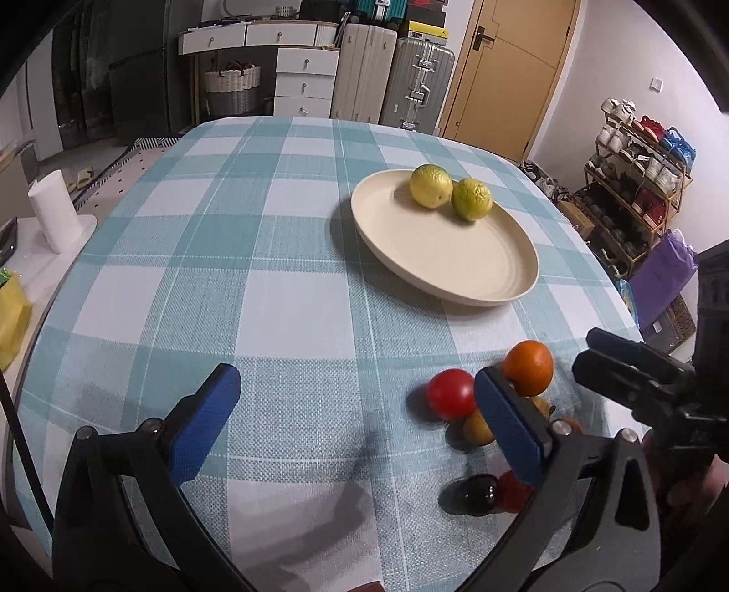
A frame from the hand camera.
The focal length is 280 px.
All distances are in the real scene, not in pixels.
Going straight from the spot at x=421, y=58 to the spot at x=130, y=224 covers 64.2 in.
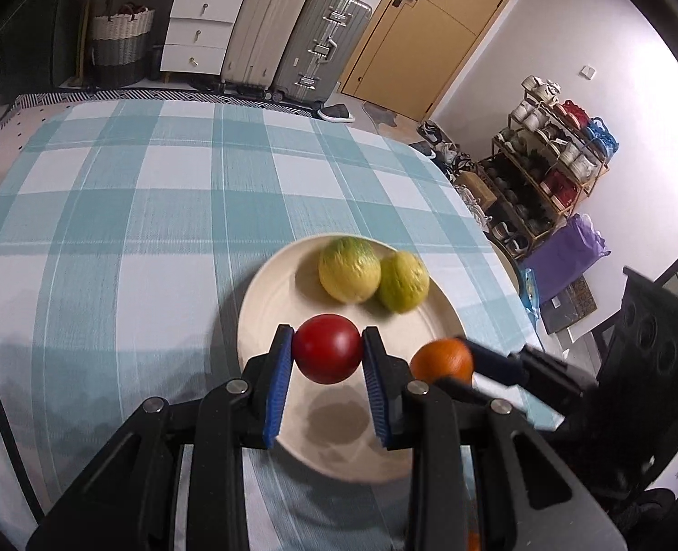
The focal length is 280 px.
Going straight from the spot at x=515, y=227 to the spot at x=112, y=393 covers 72.2 in.
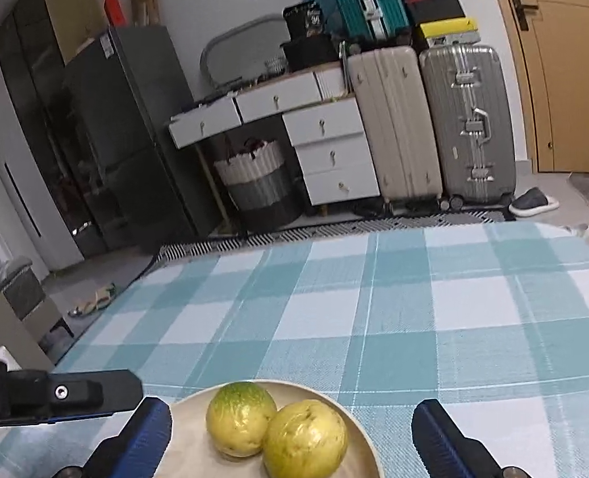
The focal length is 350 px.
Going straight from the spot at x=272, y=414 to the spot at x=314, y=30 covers 62.6 in.
